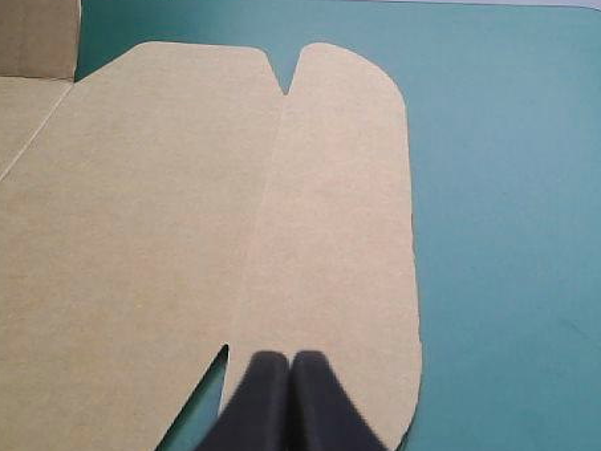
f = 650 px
Report the depth value at the surface at <251, 56>.
[1] 102 cm
[2] 59 cm
Answer: 2
Give me the depth of the surface at <449, 242>.
[1] 24 cm
[2] 41 cm
Answer: 2
Which of these two is further from the camera: the surface at <588, 36>, the surface at <296, 195>?
[1] the surface at <296, 195>
[2] the surface at <588, 36>
Answer: 2
From where this photo was taken, how far away is the surface at <401, 93>?
[1] 22 cm
[2] 90 cm
[3] 35 cm
[4] 56 cm
Answer: 4
What distance separates the surface at <531, 386> from the camera?
[1] 69 cm
[2] 33 cm
Answer: 2
